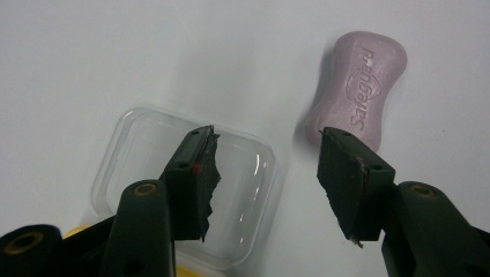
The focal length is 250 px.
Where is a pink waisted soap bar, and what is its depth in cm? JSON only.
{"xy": [356, 91], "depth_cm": 16.3}
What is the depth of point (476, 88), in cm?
18.2
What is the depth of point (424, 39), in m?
0.19
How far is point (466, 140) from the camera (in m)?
0.18
